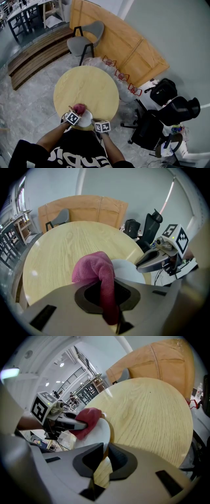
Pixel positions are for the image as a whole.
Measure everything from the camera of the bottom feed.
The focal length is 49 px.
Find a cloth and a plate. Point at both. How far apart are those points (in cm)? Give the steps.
Cloth: pixel (87, 421), depth ≈ 17.3 cm
Plate: pixel (97, 432), depth ≈ 14.7 cm
Offset across the image ≈ 5.4 cm
Depth offset = 17.3 − 14.7 = 2.6 cm
Total distance = √(offset across the image² + depth offset²) = √(5.4² + 2.6²) = 6.0 cm
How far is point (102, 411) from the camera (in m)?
0.23
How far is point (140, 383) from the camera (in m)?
0.20
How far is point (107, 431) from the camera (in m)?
0.13
